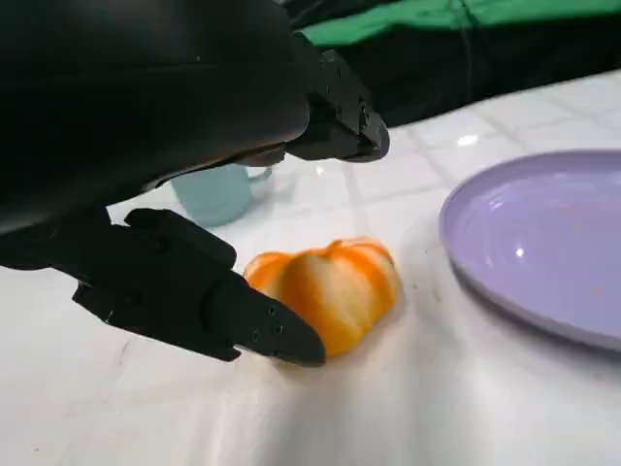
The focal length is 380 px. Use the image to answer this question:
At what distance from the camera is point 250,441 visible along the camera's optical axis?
7.45 inches

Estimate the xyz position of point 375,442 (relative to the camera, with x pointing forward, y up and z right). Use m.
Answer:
(0.176, -0.097, 0.028)

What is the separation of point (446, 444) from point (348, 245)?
0.120 m

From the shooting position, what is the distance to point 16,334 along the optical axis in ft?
0.996

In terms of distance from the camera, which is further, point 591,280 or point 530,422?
point 591,280

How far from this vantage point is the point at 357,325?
21.0 centimetres

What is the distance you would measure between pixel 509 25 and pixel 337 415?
69.2cm

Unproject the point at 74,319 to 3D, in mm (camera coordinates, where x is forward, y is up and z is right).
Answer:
(305, -69, -194)

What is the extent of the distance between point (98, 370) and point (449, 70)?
0.674 metres

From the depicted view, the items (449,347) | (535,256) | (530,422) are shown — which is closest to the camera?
(530,422)

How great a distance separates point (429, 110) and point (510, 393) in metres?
0.611

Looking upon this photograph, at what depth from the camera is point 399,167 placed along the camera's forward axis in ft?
1.344

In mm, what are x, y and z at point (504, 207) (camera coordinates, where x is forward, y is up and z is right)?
(293, 21, 145)

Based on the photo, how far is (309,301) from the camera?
0.203m

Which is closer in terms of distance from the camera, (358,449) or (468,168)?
(358,449)

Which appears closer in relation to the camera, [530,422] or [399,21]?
[530,422]

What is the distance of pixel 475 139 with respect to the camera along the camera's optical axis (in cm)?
42.7

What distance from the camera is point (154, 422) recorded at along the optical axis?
210 millimetres

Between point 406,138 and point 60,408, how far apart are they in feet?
1.391

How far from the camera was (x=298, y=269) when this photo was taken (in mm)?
213

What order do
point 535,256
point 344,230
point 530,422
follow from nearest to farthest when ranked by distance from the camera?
point 530,422 < point 535,256 < point 344,230

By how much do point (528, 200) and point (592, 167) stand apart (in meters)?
0.057

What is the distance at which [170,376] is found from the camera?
0.773ft
